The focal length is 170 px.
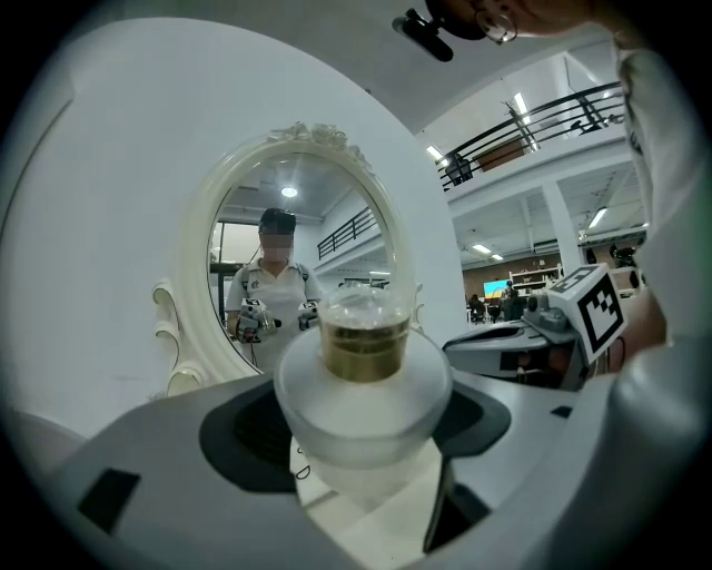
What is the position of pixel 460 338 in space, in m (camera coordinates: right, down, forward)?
(0.128, 0.066, 0.185)

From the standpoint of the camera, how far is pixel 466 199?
216.0 cm

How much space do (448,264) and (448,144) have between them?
4.401 m

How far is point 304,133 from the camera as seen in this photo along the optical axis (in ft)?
0.999

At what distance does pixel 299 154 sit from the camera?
0.335 metres

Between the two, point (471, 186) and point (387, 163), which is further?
point (471, 186)

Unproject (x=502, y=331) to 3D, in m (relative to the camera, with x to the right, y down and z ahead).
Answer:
(0.189, 0.059, 0.174)

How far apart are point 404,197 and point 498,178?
2433 millimetres

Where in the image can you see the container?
[363, 385]

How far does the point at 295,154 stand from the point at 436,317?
25.57 inches

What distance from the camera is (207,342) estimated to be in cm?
18.8

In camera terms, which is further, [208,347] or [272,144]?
[272,144]

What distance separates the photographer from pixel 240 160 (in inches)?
9.25

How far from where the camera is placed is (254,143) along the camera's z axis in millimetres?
246

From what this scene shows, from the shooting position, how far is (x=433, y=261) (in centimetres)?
60.1

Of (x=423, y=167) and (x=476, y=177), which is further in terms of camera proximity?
(x=476, y=177)

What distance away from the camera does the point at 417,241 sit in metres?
0.551

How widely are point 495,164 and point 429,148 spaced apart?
2.068 metres
